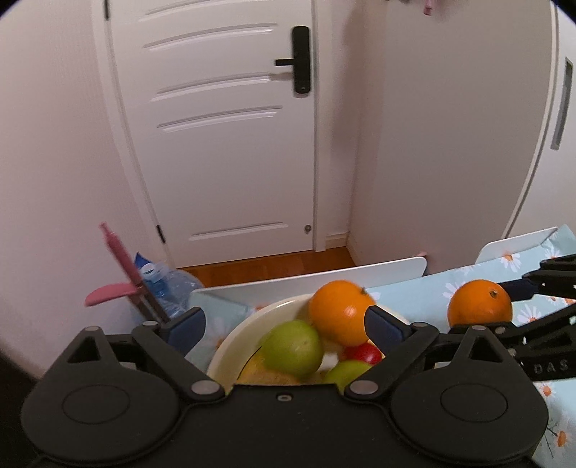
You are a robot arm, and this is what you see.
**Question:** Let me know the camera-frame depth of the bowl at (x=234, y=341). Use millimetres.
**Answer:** 225 millimetres

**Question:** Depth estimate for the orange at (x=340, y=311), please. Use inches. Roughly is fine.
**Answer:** 8 inches

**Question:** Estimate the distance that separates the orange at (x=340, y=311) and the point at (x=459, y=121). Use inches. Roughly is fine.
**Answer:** 22 inches

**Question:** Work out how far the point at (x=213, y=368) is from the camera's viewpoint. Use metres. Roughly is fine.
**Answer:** 0.20 metres

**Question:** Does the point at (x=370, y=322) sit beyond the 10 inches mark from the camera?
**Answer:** No

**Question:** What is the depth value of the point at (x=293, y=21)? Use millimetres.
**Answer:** 705 millimetres

